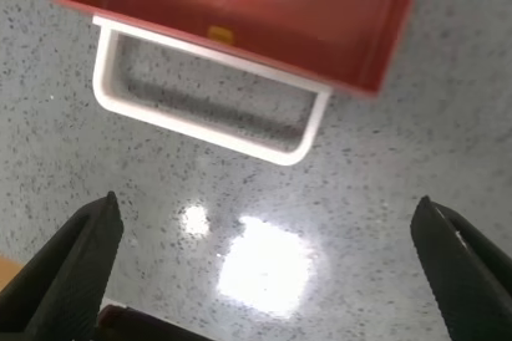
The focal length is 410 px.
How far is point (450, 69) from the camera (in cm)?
26.7
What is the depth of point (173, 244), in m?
0.331
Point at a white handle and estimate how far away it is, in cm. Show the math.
Position in the image: (117, 105)
Endpoints: (96, 59), (317, 129)
Size in pixels = sqrt((317 - 96)^2 + (129 - 59)^2) = 232 px
True size ≈ 14.8 cm
Distance from the camera = focal length * true size / size in pixels = 410 * 14.8 / 232 = 26.2 cm
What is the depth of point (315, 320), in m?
0.330
